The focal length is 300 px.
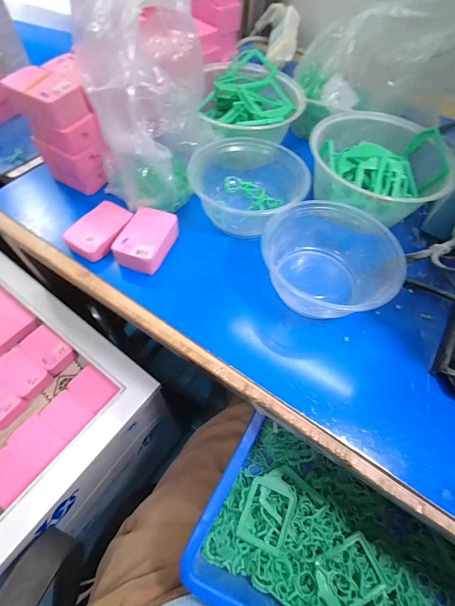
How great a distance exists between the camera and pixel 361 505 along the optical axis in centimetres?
34.4

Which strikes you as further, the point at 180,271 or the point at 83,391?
the point at 83,391

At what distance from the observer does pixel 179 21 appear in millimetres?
288

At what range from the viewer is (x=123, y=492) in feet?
1.979

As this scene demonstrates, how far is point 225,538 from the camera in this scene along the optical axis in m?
0.324

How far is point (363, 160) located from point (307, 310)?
19.3 centimetres

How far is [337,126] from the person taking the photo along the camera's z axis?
1.269 ft

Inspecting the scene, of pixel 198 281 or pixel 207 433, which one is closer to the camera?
pixel 198 281

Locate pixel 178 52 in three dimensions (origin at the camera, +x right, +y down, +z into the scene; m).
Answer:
(-0.049, -0.252, 0.303)

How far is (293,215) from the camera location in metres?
0.324

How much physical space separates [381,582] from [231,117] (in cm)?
55.9

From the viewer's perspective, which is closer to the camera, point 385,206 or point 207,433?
point 385,206

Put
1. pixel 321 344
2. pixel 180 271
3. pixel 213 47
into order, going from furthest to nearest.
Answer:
pixel 213 47 > pixel 180 271 > pixel 321 344

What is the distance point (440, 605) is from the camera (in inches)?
12.40

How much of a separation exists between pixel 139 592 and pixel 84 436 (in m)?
0.178

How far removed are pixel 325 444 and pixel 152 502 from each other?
30.6cm

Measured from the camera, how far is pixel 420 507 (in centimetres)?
24.2

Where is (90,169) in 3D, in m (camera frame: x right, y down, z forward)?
(-0.167, -0.161, 0.366)

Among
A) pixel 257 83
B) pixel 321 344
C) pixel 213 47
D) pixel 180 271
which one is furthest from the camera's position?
pixel 213 47

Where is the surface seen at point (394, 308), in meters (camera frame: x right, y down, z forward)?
(0.184, 0.006, 0.334)

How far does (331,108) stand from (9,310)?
0.583m

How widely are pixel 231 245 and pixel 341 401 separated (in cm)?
20.5

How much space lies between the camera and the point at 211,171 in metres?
0.396
